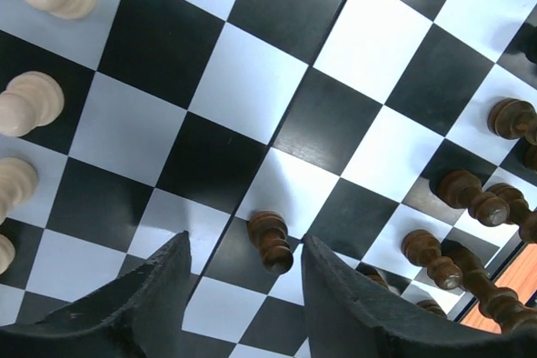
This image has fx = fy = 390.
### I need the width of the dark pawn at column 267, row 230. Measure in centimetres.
1.2 centimetres.

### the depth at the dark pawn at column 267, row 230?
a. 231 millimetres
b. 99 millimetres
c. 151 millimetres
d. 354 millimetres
c. 151 millimetres

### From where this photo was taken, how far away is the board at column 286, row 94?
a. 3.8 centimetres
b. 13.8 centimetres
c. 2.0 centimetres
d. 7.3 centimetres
b. 13.8 centimetres

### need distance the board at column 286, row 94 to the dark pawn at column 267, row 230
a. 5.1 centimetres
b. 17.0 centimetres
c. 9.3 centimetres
a. 5.1 centimetres

